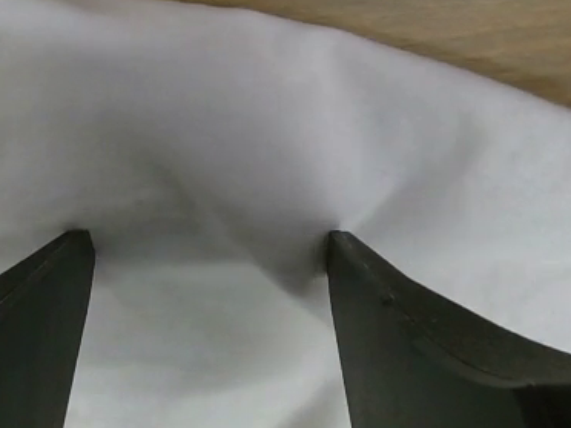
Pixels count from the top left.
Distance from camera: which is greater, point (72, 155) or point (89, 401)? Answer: My answer is point (89, 401).
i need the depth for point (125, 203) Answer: The camera is 5.8in from point (125, 203).
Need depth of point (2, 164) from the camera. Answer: Approximately 5.4in.
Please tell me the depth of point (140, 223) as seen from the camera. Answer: Its depth is about 5.9in.
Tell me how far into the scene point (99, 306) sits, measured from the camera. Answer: I'd say 6.3in.
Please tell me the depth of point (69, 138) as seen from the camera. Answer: About 5.4in.
